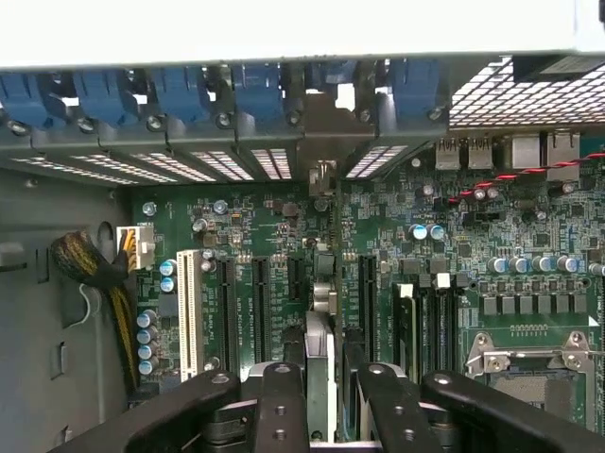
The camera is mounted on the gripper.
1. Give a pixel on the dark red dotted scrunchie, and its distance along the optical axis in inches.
not in frame
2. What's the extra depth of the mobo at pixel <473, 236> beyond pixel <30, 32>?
approximately 5.9 inches
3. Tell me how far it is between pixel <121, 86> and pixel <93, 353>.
approximately 5.8 inches
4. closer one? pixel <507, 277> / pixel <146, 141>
pixel <146, 141>
